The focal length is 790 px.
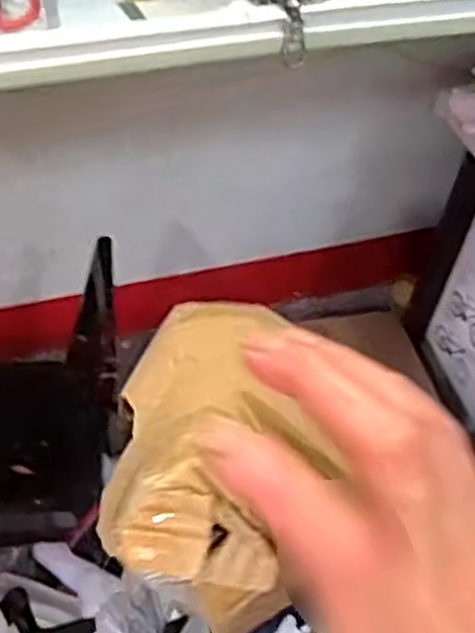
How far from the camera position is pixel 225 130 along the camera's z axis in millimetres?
1646

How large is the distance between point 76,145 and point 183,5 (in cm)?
98.6

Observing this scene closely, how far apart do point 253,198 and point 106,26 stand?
1.10 m

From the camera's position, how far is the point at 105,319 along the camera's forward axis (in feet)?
3.88

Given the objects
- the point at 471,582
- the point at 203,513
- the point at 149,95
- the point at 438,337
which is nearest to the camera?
the point at 203,513

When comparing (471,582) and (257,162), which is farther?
(257,162)

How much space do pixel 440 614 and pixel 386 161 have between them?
1452 millimetres

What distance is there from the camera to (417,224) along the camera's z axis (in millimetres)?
1685

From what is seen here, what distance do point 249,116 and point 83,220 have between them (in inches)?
16.44

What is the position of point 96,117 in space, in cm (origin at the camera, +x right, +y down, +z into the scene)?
(-28.9, -40.9, 157.5)

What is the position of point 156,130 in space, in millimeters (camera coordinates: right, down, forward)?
(-172, -393, 1627)

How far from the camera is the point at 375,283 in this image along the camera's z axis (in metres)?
2.00

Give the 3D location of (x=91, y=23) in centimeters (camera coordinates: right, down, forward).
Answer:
(-12.1, -24.3, 63.0)

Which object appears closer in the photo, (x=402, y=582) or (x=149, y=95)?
(x=402, y=582)

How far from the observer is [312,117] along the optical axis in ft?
5.25

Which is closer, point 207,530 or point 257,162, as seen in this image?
point 207,530

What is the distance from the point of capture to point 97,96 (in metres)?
1.55

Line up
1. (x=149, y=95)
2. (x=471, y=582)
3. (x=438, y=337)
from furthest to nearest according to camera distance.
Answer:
(x=438, y=337) > (x=149, y=95) > (x=471, y=582)

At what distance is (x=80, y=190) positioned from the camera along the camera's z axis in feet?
5.38

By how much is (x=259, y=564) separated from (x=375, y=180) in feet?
4.88

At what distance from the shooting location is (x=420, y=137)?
155.4cm

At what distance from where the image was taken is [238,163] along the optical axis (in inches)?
66.30

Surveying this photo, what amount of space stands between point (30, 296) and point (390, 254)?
87.5 cm
